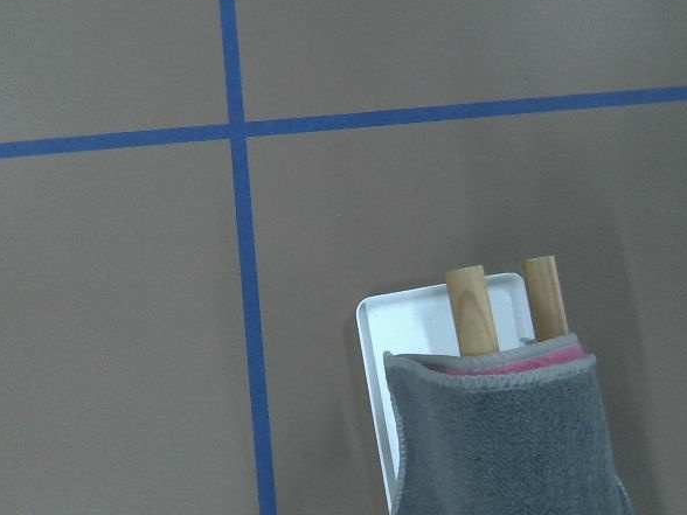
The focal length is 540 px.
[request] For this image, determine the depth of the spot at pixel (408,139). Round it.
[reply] ~14 inches
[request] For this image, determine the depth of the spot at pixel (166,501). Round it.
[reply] ~13 inches
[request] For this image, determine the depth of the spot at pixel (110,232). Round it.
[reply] ~13 inches
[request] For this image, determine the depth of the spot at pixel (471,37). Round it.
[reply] ~14 inches
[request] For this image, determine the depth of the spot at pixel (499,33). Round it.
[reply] ~14 inches
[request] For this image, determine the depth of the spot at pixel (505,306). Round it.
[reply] ~13 inches
